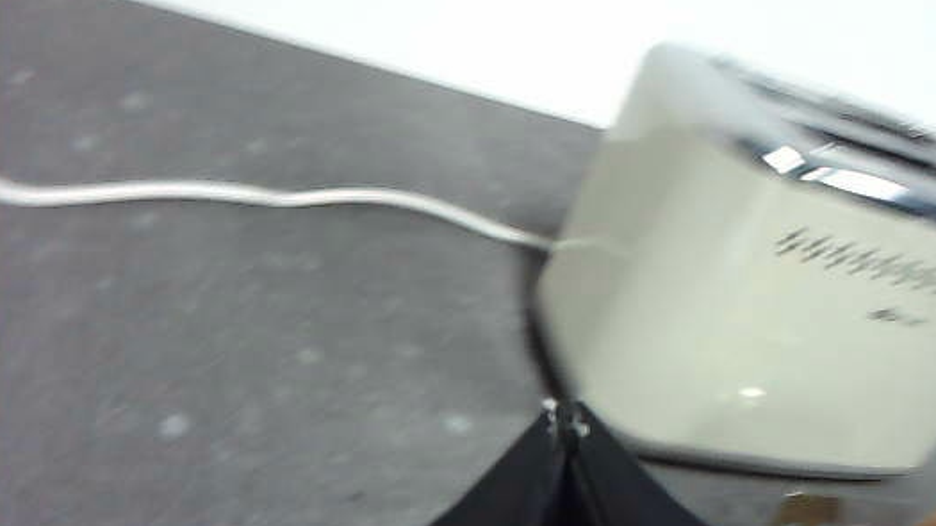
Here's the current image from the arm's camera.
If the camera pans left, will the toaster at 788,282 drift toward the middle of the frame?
No.
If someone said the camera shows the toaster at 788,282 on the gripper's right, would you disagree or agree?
Agree.
